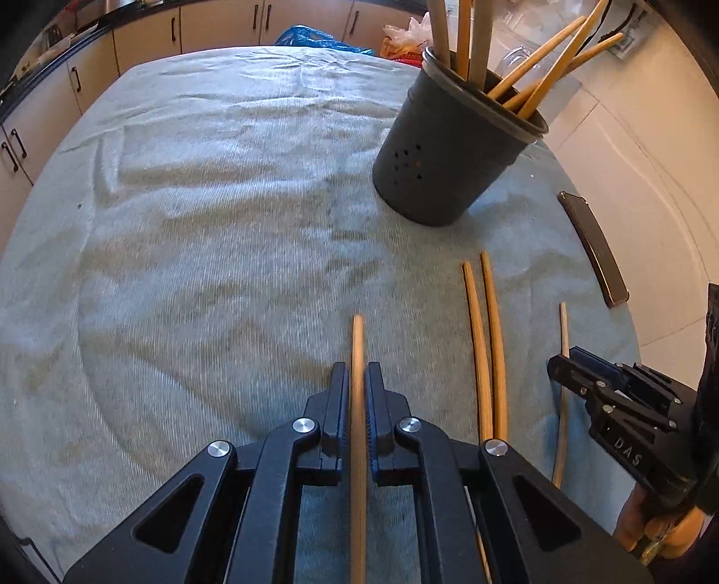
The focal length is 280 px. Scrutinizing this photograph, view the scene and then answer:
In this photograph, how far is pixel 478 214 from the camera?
7.91 inches

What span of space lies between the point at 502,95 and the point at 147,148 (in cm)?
26.2

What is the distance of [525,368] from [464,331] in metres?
0.057

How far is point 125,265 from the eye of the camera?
0.115 metres

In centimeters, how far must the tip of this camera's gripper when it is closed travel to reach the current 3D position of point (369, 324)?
2.5

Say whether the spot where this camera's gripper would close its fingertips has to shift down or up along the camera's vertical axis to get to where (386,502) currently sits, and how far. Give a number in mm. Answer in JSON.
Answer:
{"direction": "down", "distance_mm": 64}

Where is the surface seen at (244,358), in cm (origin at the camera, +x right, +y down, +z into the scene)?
(-5.2, 2.7, 11.9)

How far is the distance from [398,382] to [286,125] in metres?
0.207

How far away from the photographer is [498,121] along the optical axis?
9.6cm

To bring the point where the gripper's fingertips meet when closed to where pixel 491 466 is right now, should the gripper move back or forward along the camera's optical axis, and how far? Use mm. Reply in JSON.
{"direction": "back", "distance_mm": 73}

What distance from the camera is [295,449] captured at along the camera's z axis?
70 mm

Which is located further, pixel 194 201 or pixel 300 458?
pixel 194 201

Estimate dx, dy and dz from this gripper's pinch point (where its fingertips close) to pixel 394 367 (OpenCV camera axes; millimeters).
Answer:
(19, 0, 6)

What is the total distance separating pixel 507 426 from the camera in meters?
0.134

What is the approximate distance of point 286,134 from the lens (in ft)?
0.596

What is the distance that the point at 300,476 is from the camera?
66 mm

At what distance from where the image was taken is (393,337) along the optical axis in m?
0.142

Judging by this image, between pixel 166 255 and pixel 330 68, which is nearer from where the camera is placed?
pixel 166 255

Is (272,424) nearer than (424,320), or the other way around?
(272,424)

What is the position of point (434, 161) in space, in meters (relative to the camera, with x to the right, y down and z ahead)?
(0.042, -0.075, 0.133)

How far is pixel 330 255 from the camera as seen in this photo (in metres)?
0.150

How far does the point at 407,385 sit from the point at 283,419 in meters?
0.063

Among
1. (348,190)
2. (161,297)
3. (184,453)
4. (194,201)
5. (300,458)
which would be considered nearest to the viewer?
(300,458)

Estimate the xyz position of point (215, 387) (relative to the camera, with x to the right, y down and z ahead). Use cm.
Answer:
(-6.5, 4.0, 11.0)

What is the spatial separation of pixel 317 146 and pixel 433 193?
0.097m

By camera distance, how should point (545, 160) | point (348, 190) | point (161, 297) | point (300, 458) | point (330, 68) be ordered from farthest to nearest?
point (545, 160) > point (330, 68) > point (348, 190) > point (161, 297) > point (300, 458)

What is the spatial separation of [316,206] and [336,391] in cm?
11.2
